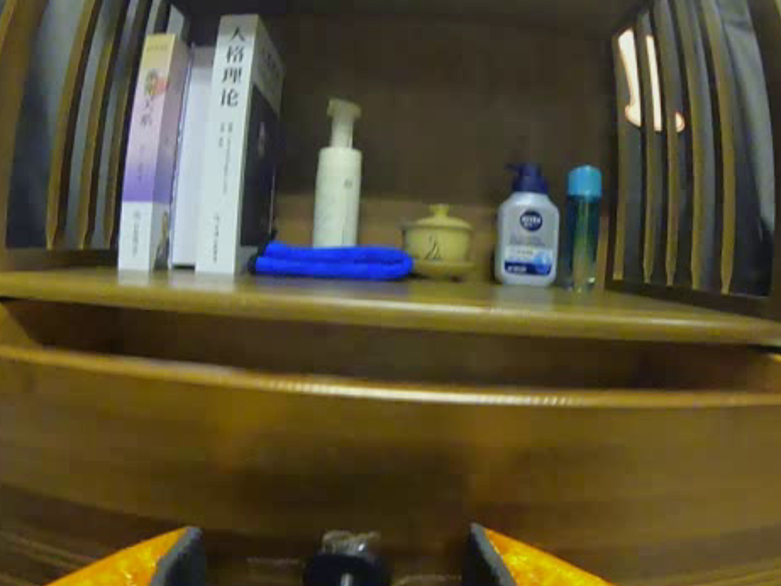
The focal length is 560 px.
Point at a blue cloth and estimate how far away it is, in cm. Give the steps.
Position in the image: (283, 261)
Edge pixels: (256, 258), (412, 264)
Size in pixels = sqrt((412 - 256)^2 + (264 - 258)^2) = 156 px
Actual size ≈ 13.3 cm
Depth = focal length * actual size / size in pixels = 560 * 13.3 / 156 = 47.7 cm
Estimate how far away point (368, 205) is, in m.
0.622
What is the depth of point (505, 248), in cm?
53.6
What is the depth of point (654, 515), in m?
0.148
